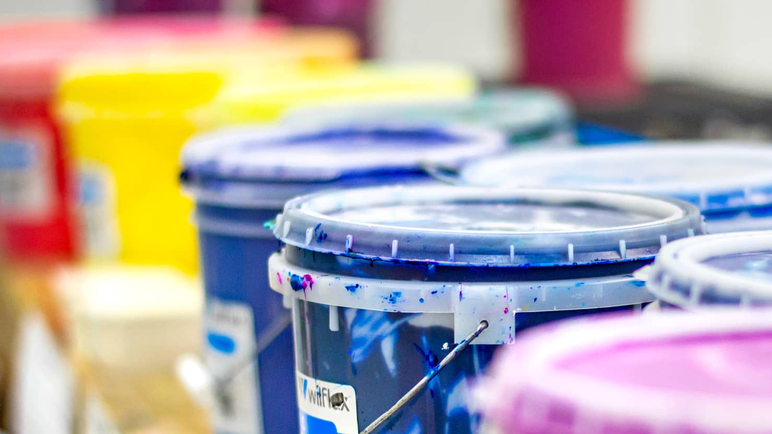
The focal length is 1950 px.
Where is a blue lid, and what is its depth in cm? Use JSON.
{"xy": [484, 226], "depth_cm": 93.5}
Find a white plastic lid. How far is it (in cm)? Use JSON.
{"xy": [664, 171], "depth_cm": 117.5}
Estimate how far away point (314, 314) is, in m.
0.893
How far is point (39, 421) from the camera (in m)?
1.537
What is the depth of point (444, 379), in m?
0.860
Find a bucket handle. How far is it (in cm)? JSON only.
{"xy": [384, 415], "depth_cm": 86.4}
